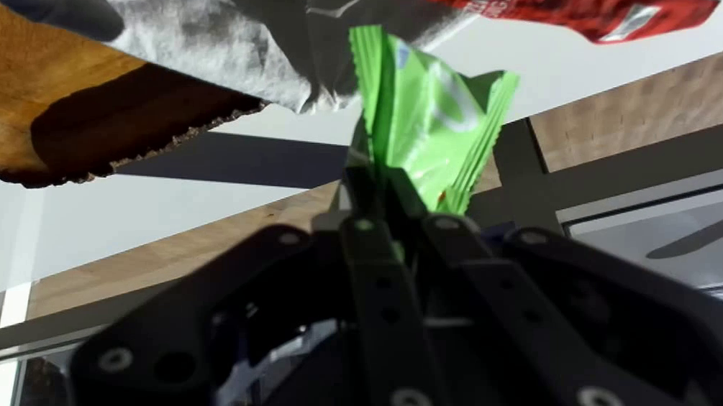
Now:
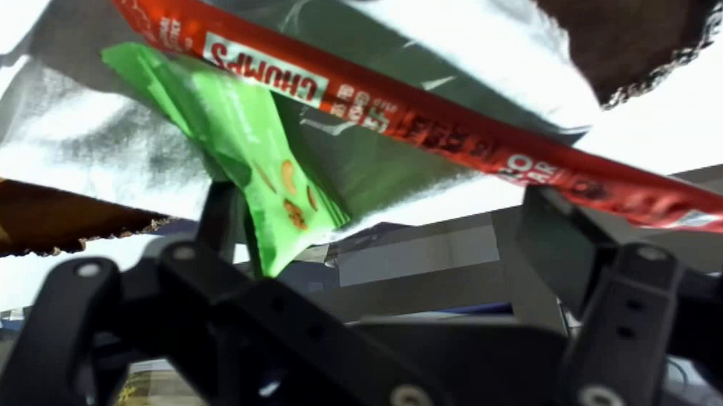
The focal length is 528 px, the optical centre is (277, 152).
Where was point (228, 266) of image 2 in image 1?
on the gripper
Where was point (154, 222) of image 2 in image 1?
[174, 138]
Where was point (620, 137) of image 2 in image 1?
hidden
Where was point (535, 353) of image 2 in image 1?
on the gripper
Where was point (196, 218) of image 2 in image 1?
[209, 79]
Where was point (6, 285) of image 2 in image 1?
[42, 247]
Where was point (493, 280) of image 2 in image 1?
[496, 204]
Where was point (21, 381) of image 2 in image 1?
on the gripper
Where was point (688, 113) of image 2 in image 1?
hidden
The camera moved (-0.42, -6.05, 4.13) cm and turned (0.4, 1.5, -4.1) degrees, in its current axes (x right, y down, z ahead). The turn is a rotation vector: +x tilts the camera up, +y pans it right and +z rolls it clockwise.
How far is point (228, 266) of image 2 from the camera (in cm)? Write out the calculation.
Same point in image 1: it moves with the camera, so can't triangulate
Depth by eye ≈ 11.1 cm
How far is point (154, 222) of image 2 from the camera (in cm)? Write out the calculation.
Same point in image 1: (174, 138)
Lens distortion: small
Corrected for the turn = (174, 138) rotated by (-0.4, -1.5, 4.1) degrees = (161, 134)
Parallax in y = 134 − 222 = -88 px
Pixels from centre = 134 − 152 = -18 px
Depth = (focal length × move down − pixels from centre × move ahead) ÷ parallax = (528 × (-6.05) − (-18) × 4.13) ÷ (-88) = (-3194.4 − (-74.34)) ÷ (-88) = -3120.06 ÷ (-88) = 35.5 cm
